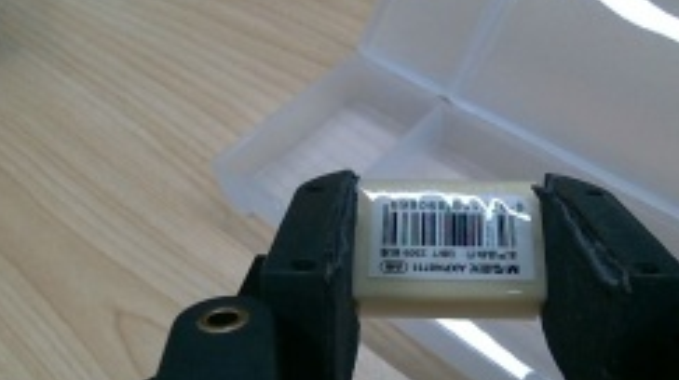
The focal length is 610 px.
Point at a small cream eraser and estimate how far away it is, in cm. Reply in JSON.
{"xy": [445, 233], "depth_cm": 9.8}
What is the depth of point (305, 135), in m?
0.227
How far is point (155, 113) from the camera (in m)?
0.236
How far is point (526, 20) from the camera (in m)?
0.202
